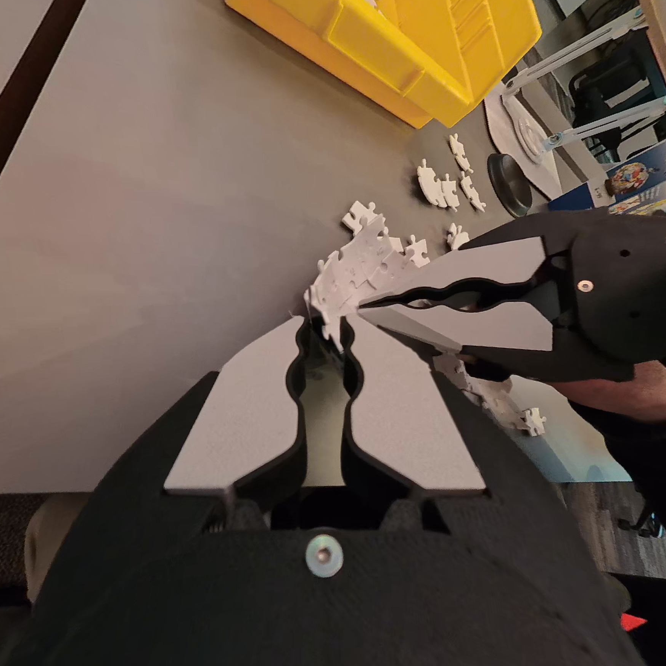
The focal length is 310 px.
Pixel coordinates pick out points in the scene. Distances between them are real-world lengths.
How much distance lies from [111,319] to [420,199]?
256 mm

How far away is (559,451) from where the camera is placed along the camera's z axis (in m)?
0.313

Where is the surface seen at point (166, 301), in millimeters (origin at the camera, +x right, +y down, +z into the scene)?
(-75, -14, 136)

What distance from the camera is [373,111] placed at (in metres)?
0.273

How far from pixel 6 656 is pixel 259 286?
2.598 ft

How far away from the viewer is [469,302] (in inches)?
8.14

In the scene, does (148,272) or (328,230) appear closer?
(148,272)

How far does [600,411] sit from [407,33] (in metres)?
0.392

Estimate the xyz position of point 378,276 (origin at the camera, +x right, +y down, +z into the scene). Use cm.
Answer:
(3.0, -3.8, 20.9)

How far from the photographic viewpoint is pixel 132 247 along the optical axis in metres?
0.134

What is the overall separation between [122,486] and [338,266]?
150mm

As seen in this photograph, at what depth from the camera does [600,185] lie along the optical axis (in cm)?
44.1

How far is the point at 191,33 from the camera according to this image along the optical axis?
18.2 cm

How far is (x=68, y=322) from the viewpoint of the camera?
0.114 meters

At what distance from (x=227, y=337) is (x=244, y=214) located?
2.83 inches

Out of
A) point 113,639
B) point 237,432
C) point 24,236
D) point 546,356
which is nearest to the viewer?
point 113,639

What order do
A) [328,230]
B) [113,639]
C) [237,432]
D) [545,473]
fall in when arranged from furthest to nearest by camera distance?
[545,473] > [328,230] > [237,432] > [113,639]

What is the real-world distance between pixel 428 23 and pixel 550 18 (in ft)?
19.818

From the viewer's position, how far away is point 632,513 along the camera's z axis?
2264mm

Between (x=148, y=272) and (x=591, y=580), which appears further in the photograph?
(x=148, y=272)

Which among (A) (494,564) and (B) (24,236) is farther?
(B) (24,236)

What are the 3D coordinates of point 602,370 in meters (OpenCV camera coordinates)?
(0.125, 0.018, 0.147)

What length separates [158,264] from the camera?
139 mm
